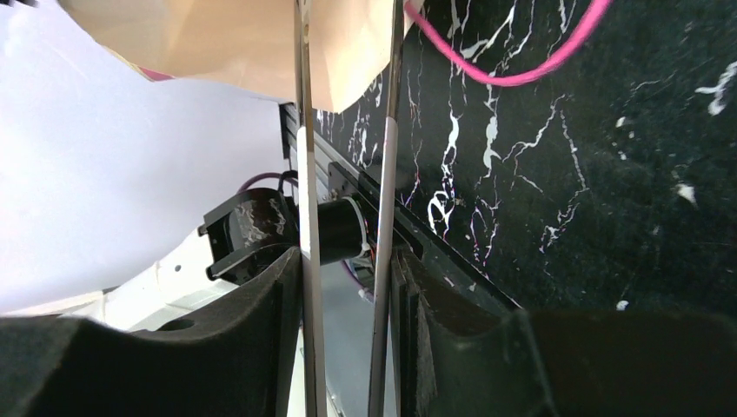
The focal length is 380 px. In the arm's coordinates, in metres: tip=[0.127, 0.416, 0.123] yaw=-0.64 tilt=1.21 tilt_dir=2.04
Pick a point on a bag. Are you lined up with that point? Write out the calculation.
Bag: pixel (221, 41)
Where the gripper would land if lowered straight down: (542, 211)
Offset right in the picture ≈ -0.119 m
Offset up in the picture ≈ 0.076 m
Picture right, in the arm's axes = (cos(yaw), sin(yaw)) = (cos(-0.64), sin(-0.64)) = (0.802, -0.597)
Picture up, in the arm's axes = (-sin(yaw), cos(yaw)) = (0.597, 0.802)
Move = offset right × picture right + offset up × picture up = -0.119 × (0.802, -0.597) + 0.076 × (0.597, 0.802) = (-0.050, 0.132) m
Goal = tip + move = (0.127, 0.416) + (-0.050, 0.132) = (0.077, 0.548) m
Distance to move = √((-0.050)² + 0.132²) = 0.141 m
Lined up (within 0.02 m)? 0.141 ≥ 0.02, so no
